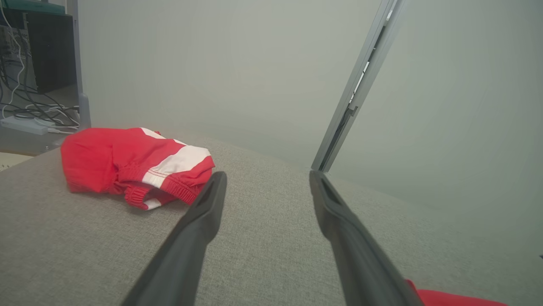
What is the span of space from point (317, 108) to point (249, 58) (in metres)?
0.273

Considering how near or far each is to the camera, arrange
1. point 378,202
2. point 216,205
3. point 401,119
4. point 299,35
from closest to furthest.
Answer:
point 216,205
point 378,202
point 299,35
point 401,119

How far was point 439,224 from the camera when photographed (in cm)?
42.5

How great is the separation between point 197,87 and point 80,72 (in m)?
0.485

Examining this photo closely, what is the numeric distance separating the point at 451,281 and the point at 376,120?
20.91 inches

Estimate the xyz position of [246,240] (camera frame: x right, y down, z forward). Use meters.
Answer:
(-0.030, 0.091, 0.245)

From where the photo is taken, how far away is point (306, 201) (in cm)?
34.7

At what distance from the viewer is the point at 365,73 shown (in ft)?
2.120

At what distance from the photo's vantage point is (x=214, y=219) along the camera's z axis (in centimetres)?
8.1

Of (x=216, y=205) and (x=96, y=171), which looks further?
(x=96, y=171)

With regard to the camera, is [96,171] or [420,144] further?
[420,144]

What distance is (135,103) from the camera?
0.788 meters

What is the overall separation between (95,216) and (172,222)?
0.262ft

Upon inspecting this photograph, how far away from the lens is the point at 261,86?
695mm

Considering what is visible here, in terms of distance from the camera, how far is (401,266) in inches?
10.86

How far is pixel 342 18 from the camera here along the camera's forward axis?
0.584m

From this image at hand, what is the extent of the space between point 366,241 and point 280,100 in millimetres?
681

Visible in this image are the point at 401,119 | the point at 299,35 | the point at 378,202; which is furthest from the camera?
the point at 401,119

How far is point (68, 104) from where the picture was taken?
3.881 ft

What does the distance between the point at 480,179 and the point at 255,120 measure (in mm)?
836

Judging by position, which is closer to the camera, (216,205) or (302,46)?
(216,205)

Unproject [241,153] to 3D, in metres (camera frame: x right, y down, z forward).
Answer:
(-0.067, -0.020, 0.454)

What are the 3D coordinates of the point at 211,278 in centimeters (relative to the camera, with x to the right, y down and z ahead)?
(-5.8, 11.1, 19.9)
